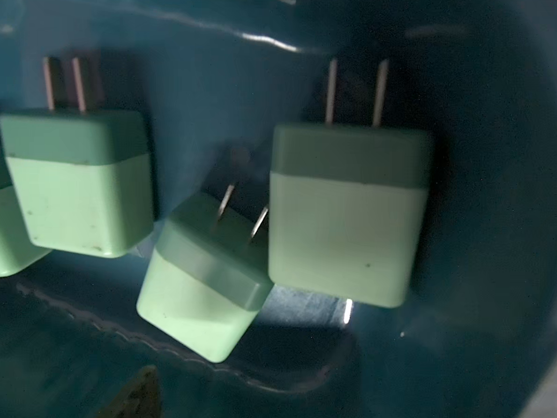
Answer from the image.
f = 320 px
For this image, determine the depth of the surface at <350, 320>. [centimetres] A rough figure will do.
13
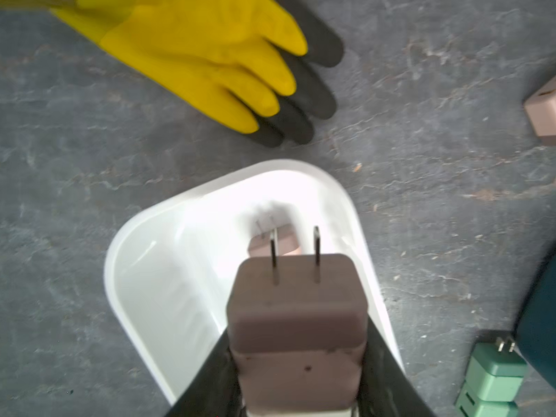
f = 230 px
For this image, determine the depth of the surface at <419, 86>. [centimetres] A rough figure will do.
18
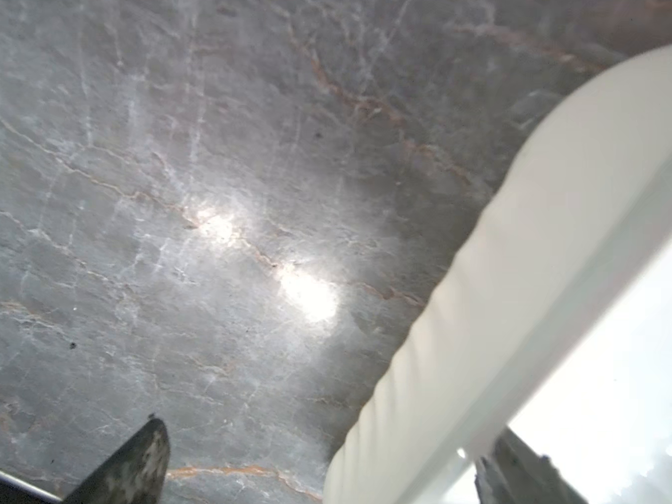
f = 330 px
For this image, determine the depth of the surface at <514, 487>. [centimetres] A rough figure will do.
8
